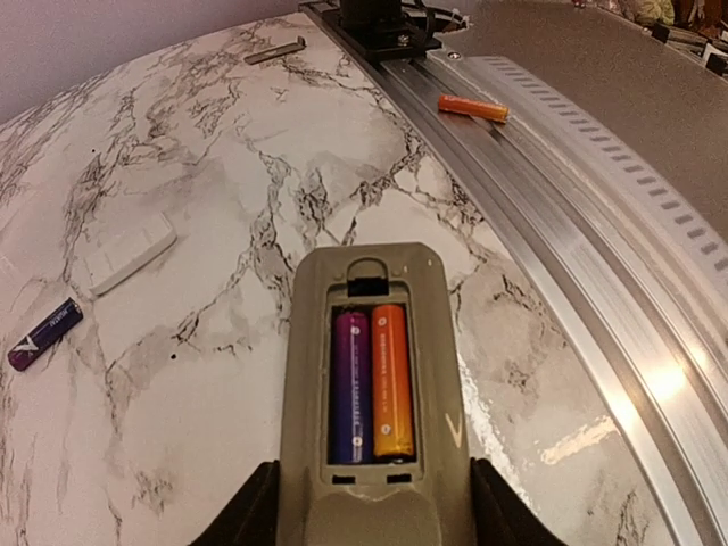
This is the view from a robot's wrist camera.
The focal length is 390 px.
- In a right-to-left scan of the image, is the white remote met before or after the midpoint?
= after
- Relative to the orange battery at (x=393, y=395), does the white remote belong to the background or the foreground of the shot?
= the background
- If the arm adds an item to the right end of the row formed by the white remote and the orange battery at (x=393, y=395), which one does it go next to, the orange battery at (x=393, y=395) or the white remote?
= the orange battery
